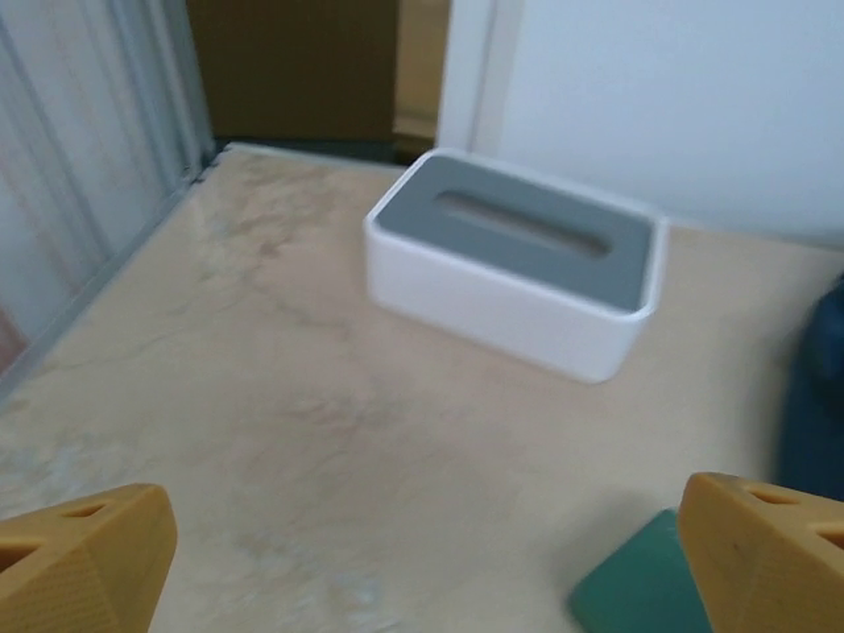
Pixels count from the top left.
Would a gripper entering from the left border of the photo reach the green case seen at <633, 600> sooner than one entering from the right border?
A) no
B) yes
A
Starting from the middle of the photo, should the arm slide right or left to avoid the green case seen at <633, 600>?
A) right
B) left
B
